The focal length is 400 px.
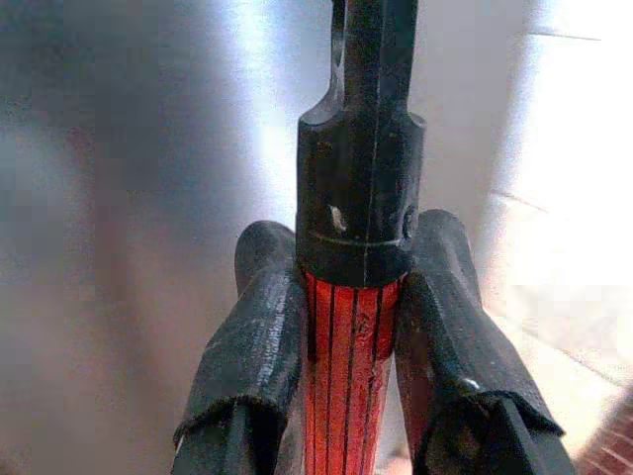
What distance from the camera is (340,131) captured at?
64 mm

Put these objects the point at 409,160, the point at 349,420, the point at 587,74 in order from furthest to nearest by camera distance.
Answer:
the point at 587,74 > the point at 349,420 > the point at 409,160

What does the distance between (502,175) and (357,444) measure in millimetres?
610

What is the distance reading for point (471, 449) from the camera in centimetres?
6.1

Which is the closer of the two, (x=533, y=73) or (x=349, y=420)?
(x=349, y=420)

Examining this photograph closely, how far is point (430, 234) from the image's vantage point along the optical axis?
0.090m

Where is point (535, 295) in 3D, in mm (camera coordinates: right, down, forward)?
(361, 98, 673)

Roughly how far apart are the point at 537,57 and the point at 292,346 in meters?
0.587

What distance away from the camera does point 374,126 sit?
6.3 cm

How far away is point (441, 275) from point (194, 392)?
0.048m

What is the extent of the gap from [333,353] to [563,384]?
782 mm

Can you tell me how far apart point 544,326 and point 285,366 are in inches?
29.33

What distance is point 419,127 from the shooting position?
0.219 ft

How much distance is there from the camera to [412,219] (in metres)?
0.073

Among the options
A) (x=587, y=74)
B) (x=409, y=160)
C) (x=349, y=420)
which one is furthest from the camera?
(x=587, y=74)

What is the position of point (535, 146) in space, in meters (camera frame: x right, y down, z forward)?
(0.305, -0.127, 0.568)

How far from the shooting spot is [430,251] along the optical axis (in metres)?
0.083

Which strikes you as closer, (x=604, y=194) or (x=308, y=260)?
(x=308, y=260)

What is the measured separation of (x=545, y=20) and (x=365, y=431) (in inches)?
22.36

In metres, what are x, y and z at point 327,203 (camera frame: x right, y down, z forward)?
(0.001, -0.006, 0.069)

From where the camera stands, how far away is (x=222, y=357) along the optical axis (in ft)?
0.203

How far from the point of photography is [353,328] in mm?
79

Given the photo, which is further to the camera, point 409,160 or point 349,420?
point 349,420
